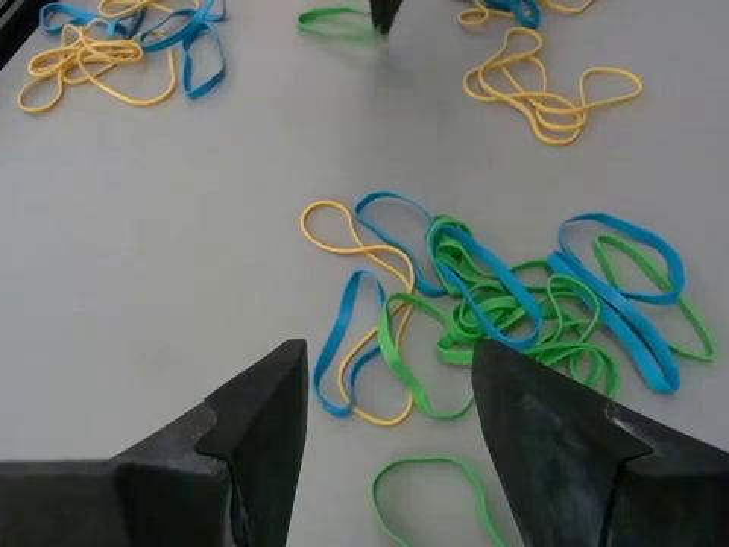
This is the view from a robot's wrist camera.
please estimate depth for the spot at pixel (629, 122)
12.6 inches
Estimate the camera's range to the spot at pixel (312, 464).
8.5 inches
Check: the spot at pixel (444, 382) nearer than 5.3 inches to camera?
no
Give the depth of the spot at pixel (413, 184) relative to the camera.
11.6 inches
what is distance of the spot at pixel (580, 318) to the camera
9.7 inches
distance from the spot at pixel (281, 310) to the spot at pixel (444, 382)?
3.5 inches
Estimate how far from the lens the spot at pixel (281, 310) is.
10.0 inches
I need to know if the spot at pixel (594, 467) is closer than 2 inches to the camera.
no
